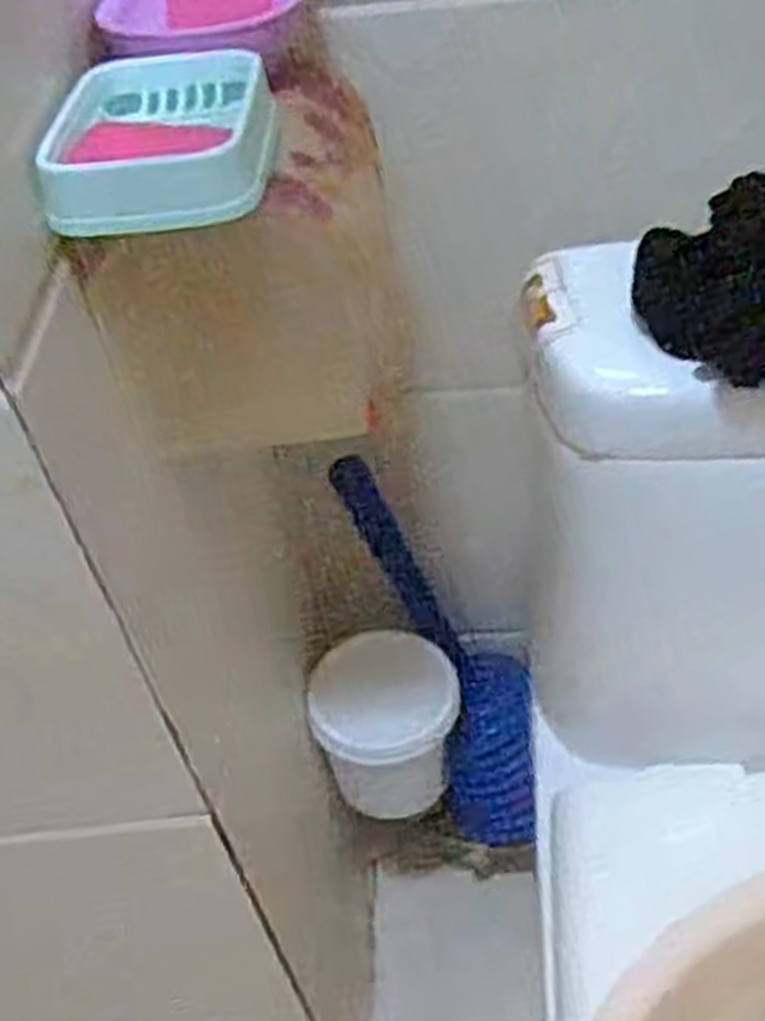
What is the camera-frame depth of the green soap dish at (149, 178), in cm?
47.9
